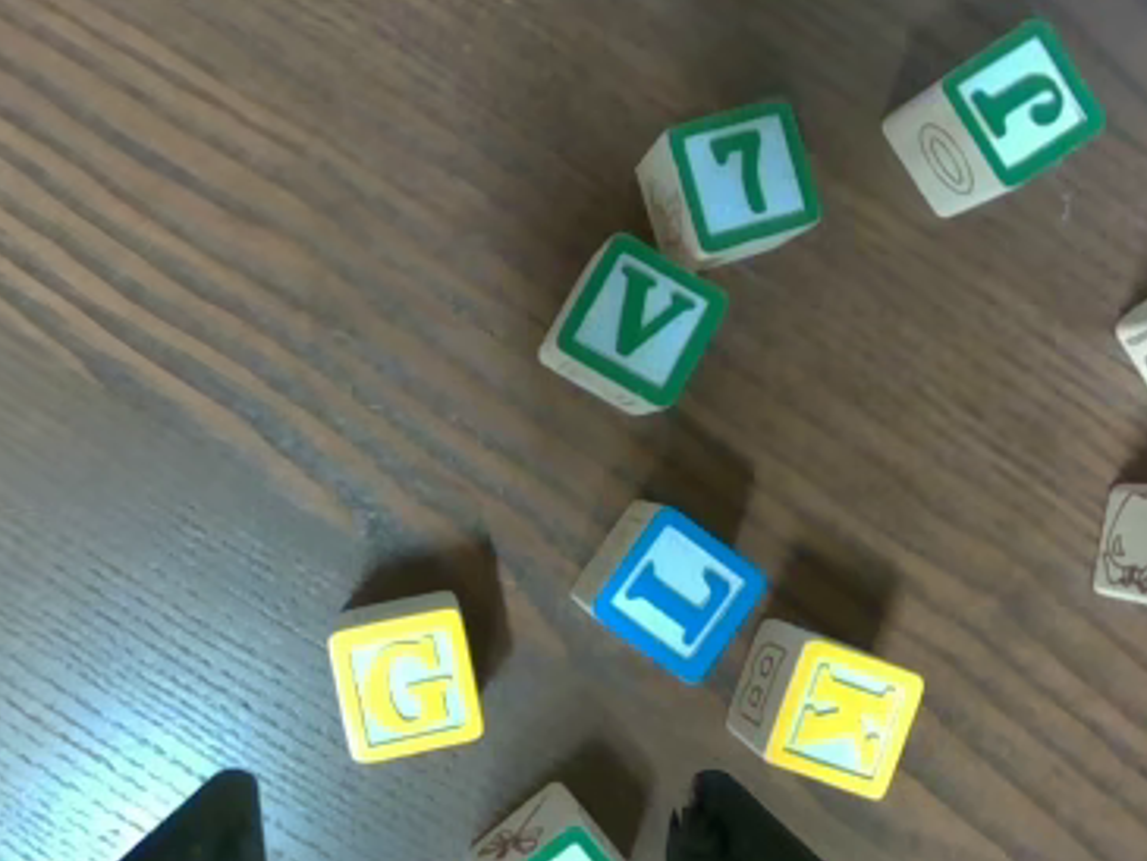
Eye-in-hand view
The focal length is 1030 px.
Answer true or false: the yellow cube @ (400, 655) is to the right of the yellow block @ (853, 692).
False.
To crop this photo so the yellow block @ (853, 692) stays in but the blue block @ (680, 595) is cut off, which side should I trim from, right or left?
Left.
Starting above the yellow cube @ (400, 655), does the gripper need to move right in the image to reach the blue block @ (680, 595)?
Yes.
